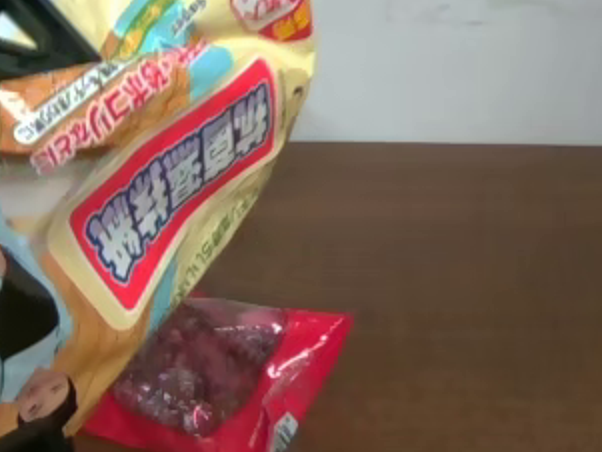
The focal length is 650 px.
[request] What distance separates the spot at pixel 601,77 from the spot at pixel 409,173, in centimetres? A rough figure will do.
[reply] 20cm
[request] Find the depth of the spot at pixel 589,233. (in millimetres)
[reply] 461mm
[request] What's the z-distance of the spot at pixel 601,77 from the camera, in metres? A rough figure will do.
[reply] 0.56m
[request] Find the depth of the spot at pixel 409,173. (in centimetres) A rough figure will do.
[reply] 56cm
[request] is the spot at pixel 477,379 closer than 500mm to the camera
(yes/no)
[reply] yes
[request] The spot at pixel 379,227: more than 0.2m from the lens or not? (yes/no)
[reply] yes
